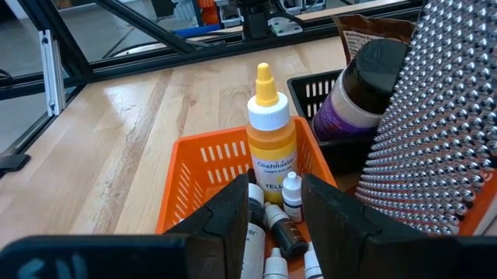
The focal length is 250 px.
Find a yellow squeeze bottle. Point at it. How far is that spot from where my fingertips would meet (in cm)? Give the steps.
Where the fingertips would meet: at (273, 184), depth ~ 10.9 cm
Yellow squeeze bottle: at (272, 135), depth ~ 16.5 cm
Forward = object depth - fingertip depth = 16.5 - 10.9 = 5.6 cm
Right of the fingertips ~ 0.4 cm
Down from the fingertips ~ -2.3 cm
Total distance = sqrt(forward**2 + right**2 + down**2) = sqrt(5.6**2 + 0.4**2 + (-2.3)**2) = 6.1 cm
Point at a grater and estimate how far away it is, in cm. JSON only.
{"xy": [429, 183], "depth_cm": 10.4}
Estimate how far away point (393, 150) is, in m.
0.126
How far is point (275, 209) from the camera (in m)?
0.195
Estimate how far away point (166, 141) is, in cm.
31.4
